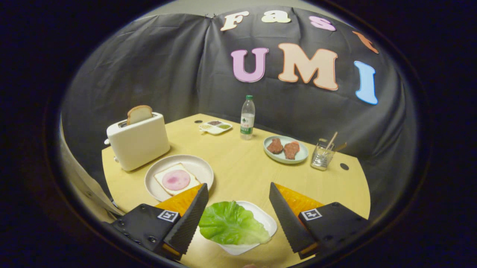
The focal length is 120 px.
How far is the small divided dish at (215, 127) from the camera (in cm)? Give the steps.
Physical size ≈ 18.5 cm
Edges: (198, 127), (231, 127)
Size in pixels = 231 - 198 = 33 px
Distance = focal length × physical size / size in pixels = 120 × 18.5 / 33 = 67.3 cm
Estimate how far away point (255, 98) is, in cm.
79.7
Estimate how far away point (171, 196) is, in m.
0.247
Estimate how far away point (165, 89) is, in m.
0.774
